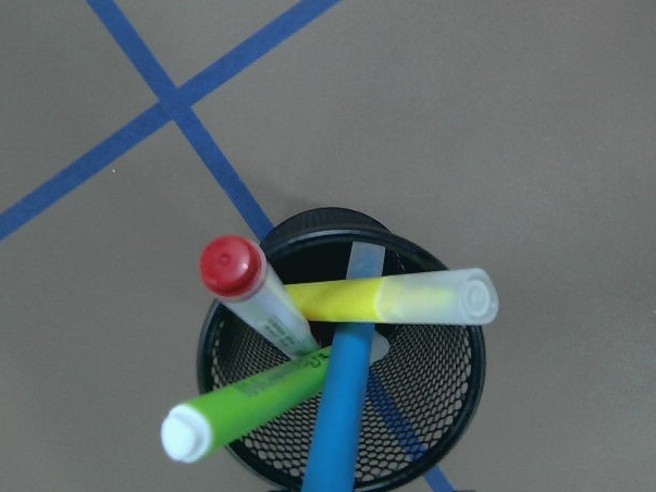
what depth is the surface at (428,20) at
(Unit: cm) ~22.7 cm
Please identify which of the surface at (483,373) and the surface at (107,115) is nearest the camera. the surface at (483,373)
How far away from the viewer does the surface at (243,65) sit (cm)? ~22.7 cm
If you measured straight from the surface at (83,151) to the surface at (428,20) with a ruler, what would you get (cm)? ~16.9 cm
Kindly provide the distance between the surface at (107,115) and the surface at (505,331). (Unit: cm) ~21.9 cm
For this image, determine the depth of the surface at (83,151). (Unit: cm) ~23.2 cm
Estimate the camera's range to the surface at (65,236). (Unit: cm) ~23.9 cm
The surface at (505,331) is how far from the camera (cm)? ~25.5 cm
